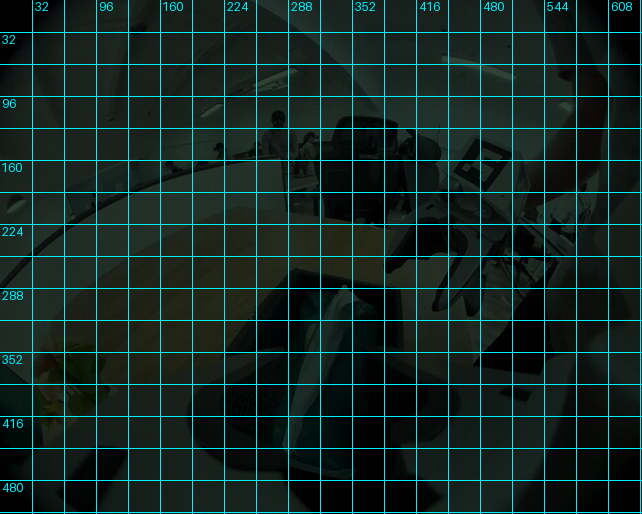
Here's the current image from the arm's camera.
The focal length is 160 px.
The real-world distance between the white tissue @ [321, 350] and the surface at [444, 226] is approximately 21 centimetres.
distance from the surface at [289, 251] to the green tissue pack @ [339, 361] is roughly 34 centimetres
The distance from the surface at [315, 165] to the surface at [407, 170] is 46 centimetres.
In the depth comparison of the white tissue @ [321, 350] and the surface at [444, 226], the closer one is the white tissue @ [321, 350].
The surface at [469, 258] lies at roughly 14 centimetres from the camera.
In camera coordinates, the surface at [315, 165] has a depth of 81 centimetres.
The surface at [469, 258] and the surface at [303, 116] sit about 502 centimetres from each other.
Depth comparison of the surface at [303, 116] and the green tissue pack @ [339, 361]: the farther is the surface at [303, 116].
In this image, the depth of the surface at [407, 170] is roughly 66 centimetres.
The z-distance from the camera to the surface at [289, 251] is 42 centimetres.
